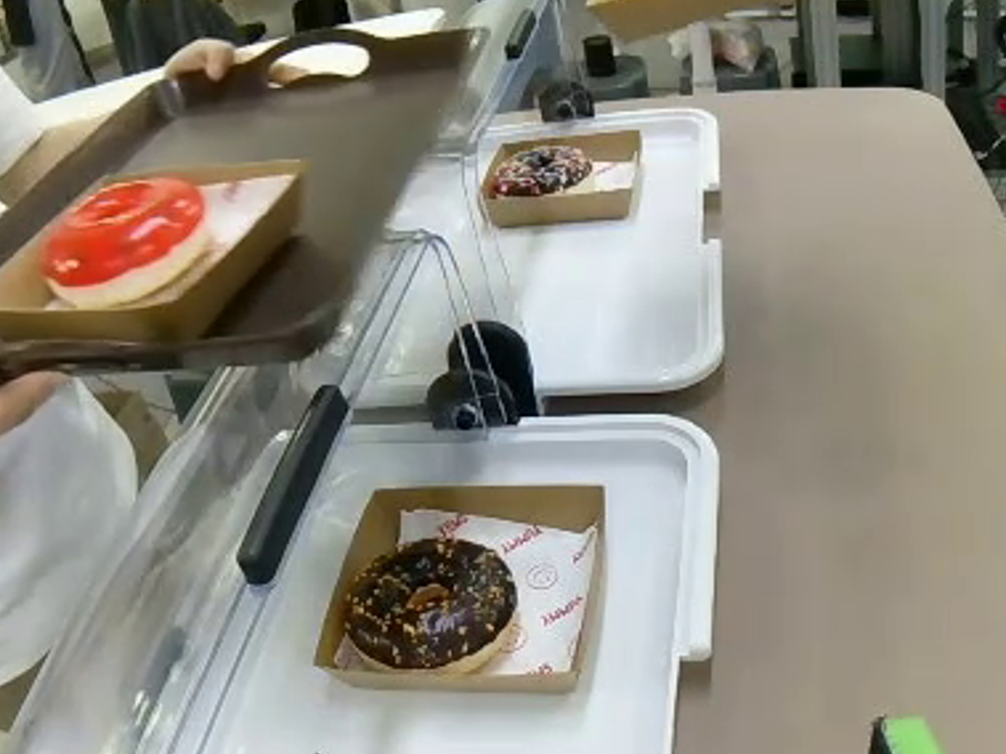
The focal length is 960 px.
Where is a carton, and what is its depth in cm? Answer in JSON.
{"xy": [556, 508], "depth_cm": 55.7}
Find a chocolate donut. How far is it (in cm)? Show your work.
Location: (431, 603)
Opposite edges: (346, 606), (516, 606)
Size in pixels = 516 - 346 = 170 px
Physical size ~ 9.2 cm
Distance from the camera = focal length * physical size / size in pixels = 960 * 9.2 / 170 = 52.0 cm
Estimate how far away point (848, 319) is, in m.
0.67
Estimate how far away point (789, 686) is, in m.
0.47
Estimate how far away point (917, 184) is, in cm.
80.2
